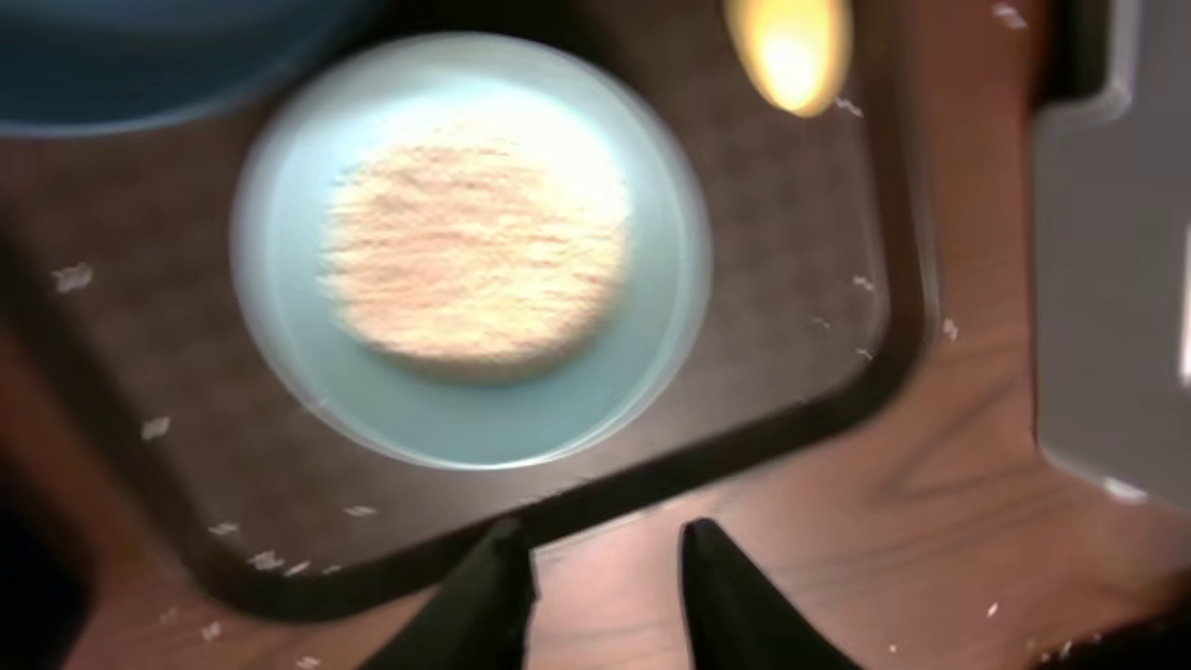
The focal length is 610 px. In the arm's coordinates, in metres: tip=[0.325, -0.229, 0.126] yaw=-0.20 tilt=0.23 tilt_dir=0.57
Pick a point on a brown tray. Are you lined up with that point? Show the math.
Brown tray: at (118, 201)
Spot straight below the gripper: (539, 331)
Gap right in the image ≈ -0.130 m
Gap up in the image ≈ 0.044 m
Image right, in the arm's axes = (cos(yaw), sin(yaw)) = (cos(-0.20), sin(-0.20)) = (0.980, -0.199)
Image up, in the arm's axes = (-sin(yaw), cos(yaw)) = (0.199, 0.980)
Move = gap right × image right + gap up × image up = -0.130 × (0.980, -0.199) + 0.044 × (0.199, 0.980) = (-0.119, 0.069) m
Goal = tip + move = (0.325, -0.229) + (-0.119, 0.069) = (0.206, -0.160) m
Distance to move = √((-0.119)² + 0.069²) = 0.138 m
Lined up (within 0.02 m)? 0.138 ≥ 0.02, so no
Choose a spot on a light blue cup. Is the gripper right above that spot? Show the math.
Light blue cup: at (440, 425)
Spot straight below the gripper: (539, 331)
Gap right in the image ≈ -0.033 m
Gap up in the image ≈ -0.022 m
Image right, in the arm's axes = (cos(yaw), sin(yaw)) = (cos(-0.20), sin(-0.20)) = (0.980, -0.199)
Image up, in the arm's axes = (-sin(yaw), cos(yaw)) = (0.199, 0.980)
Move = gap right × image right + gap up × image up = -0.033 × (0.980, -0.199) + (-0.022) × (0.199, 0.980) = (-0.037, -0.015) m
Goal = tip + move = (0.325, -0.229) + (-0.037, -0.015) = (0.288, -0.244) m
Distance to move = √((-0.037)² + (-0.015)²) = 0.040 m
Lined up (within 0.02 m)? 0.040 ≥ 0.02, so no
